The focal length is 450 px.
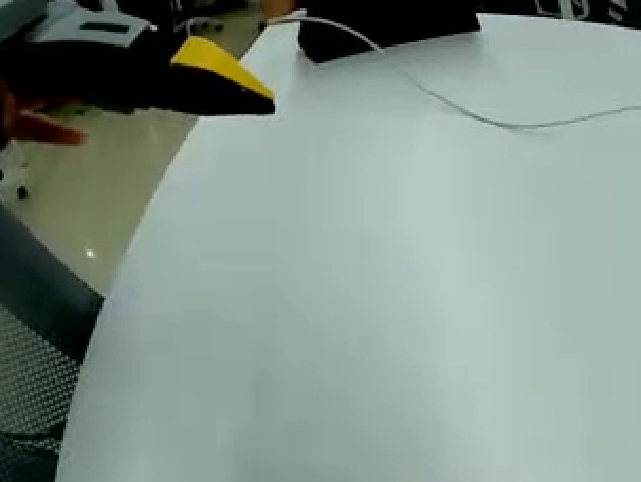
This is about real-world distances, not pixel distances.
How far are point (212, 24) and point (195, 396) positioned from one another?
4001mm

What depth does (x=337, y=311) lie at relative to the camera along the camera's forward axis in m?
0.224

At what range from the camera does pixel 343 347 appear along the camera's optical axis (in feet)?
0.682

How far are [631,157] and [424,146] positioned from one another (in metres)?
0.165

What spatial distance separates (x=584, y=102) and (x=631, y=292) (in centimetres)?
23.7

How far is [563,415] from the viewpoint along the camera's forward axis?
159 millimetres

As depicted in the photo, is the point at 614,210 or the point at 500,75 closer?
the point at 614,210

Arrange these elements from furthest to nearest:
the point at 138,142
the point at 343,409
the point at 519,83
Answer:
1. the point at 138,142
2. the point at 519,83
3. the point at 343,409

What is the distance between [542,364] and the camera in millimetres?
178

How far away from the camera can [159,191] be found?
0.340m

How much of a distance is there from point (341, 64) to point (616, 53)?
1.148 ft

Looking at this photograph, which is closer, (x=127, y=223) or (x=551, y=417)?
(x=551, y=417)

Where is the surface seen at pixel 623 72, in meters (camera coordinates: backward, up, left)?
(-0.400, 0.208, -0.328)

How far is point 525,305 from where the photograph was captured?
20.4 centimetres

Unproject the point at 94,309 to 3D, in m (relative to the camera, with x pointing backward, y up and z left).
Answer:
(-0.264, -0.039, 0.152)

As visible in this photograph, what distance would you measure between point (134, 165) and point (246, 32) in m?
1.763

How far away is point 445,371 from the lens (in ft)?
0.616

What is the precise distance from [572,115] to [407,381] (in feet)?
0.947

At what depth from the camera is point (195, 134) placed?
0.398m

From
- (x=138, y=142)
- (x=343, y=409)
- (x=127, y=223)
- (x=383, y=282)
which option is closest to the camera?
(x=343, y=409)

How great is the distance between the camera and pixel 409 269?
0.235 metres

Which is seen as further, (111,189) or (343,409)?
(111,189)

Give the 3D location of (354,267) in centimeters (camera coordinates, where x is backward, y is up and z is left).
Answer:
(-24.3, -1.4, -1.8)
